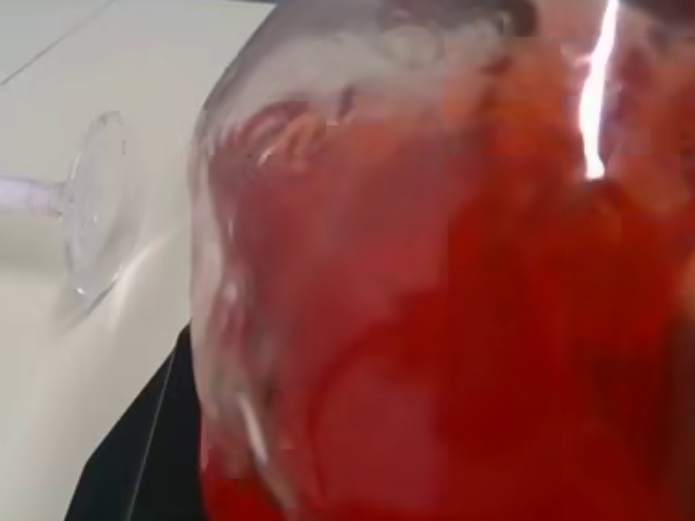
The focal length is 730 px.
- Quick one: depth of the point at [129, 501], in centimeters? A rough figure will do.
- 6 cm
- The point at [32, 278] and the point at [98, 468]: which of them is farther from the lens?
- the point at [32, 278]
- Give me the range from the camera to the point at [78, 32]. Answer in centimeters. A rough figure will do.
- 49 cm
